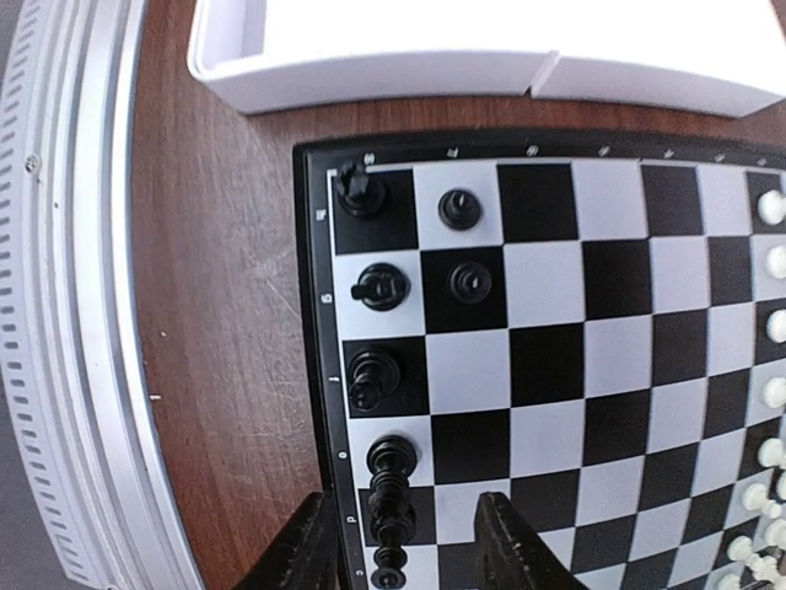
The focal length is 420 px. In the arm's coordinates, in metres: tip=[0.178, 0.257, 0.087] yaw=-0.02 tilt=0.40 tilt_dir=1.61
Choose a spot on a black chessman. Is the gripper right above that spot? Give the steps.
Black chessman: pixel (391, 457)
Going straight down, the gripper lands at: (409, 429)
Error right in the picture ≈ -0.007 m
Error up in the picture ≈ -0.009 m
Picture right, in the arm's axes = (cos(yaw), sin(yaw)) = (cos(-0.02), sin(-0.02)) = (1.000, -0.020)
Picture up, in the arm's axes = (-sin(yaw), cos(yaw)) = (0.020, 1.000)
Move = error right * picture right + error up * picture up = -0.007 * (1.000, -0.020) + (-0.009) * (0.020, 1.000) = (-0.007, -0.009) m
New position = tip + move = (0.178, 0.257) + (-0.007, -0.009) = (0.171, 0.248) m
Distance to move = sqrt((-0.007)^2 + (-0.009)^2) = 0.011 m
Lined up (within 0.02 m)? 0.011 < 0.02, so yes
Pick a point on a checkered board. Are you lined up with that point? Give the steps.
Checkered board: pixel (593, 393)
Going straight down, the gripper lands at: (409, 429)
Error right in the picture ≈ 0.075 m
Error up in the picture ≈ 0.010 m
Picture right, in the arm's axes = (cos(yaw), sin(yaw)) = (cos(-0.02), sin(-0.02)) = (1.000, -0.020)
Picture up, in the arm's axes = (-sin(yaw), cos(yaw)) = (0.020, 1.000)
Move = error right * picture right + error up * picture up = 0.075 * (1.000, -0.020) + 0.010 * (0.020, 1.000) = (0.075, 0.009) m
New position = tip + move = (0.178, 0.257) + (0.075, 0.009) = (0.253, 0.266) m
Distance to move = sqrt(0.075^2 + 0.009^2) = 0.076 m
Lined up (within 0.02 m)? 0.076 >= 0.02, so no
